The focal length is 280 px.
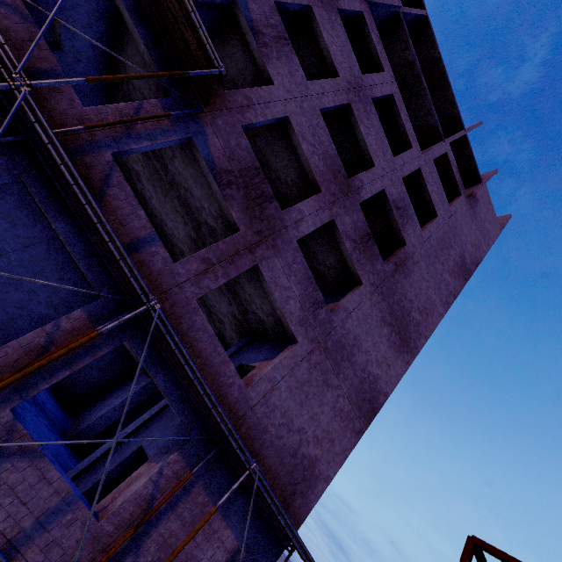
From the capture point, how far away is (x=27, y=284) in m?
11.5

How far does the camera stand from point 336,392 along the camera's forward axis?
9867mm

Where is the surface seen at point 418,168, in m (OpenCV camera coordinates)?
(7.40, -6.08, 15.13)

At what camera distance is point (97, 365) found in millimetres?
15859

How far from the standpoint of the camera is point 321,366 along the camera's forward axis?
9617 millimetres

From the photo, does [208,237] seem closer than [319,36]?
Yes

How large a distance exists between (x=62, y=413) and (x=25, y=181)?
12.7 meters

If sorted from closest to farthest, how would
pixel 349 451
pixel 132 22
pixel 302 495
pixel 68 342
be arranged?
pixel 68 342
pixel 132 22
pixel 302 495
pixel 349 451

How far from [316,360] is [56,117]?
9355 millimetres

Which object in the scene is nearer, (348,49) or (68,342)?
(68,342)

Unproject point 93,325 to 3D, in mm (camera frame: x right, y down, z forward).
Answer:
(-4040, 956, 6055)

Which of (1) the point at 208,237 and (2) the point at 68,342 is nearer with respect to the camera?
(2) the point at 68,342

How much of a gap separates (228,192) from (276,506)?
8.27 meters

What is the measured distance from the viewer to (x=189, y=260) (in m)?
7.41

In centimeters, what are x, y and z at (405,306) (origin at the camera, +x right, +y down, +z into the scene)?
(571, 119, 1291)

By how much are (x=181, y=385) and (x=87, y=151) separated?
588 centimetres

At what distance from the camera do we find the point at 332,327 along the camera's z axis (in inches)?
398

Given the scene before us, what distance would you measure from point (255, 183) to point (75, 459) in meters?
12.5

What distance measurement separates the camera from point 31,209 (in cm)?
1188

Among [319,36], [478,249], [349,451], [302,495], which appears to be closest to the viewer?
[302,495]

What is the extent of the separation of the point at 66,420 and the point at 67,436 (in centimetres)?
190

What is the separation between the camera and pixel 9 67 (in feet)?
14.3

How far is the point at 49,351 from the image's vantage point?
220 inches
